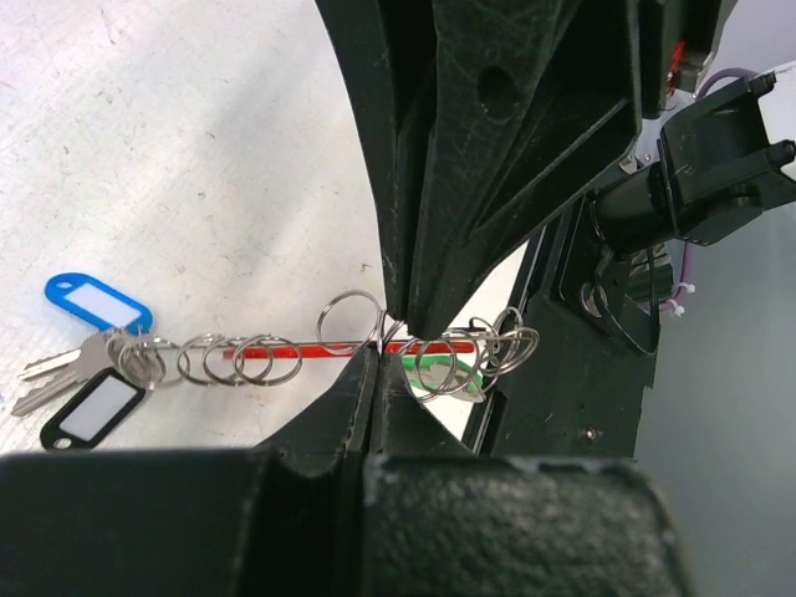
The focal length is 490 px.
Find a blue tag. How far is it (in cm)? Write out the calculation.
Position in the image: (90, 299)
Edge pixels: (51, 278), (147, 332)
Size in the image = sqrt((147 - 51)**2 + (332 - 278)**2) = 110 px
Real size ~ 4.8 cm
Distance from the camera = focal length * real size / size in the image = 490 * 4.8 / 110 = 21.4 cm
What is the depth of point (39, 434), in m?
0.205
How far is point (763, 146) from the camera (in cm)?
28.9
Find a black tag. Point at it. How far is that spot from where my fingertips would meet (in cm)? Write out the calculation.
Where the fingertips would meet: pixel (378, 360), depth ~ 14.9 cm
Black tag: pixel (103, 403), depth ~ 21.9 cm
Ahead = object depth - fingertip depth = 21.9 - 14.9 = 7.0 cm
Right of the fingertips ~ -12.7 cm
Down from the fingertips ~ 2.8 cm
Total distance = sqrt(ahead**2 + right**2 + down**2) = sqrt(7.0**2 + (-12.7)**2 + 2.8**2) = 14.8 cm
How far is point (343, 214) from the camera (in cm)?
30.6
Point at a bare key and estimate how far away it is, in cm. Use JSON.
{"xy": [95, 360], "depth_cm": 22.1}
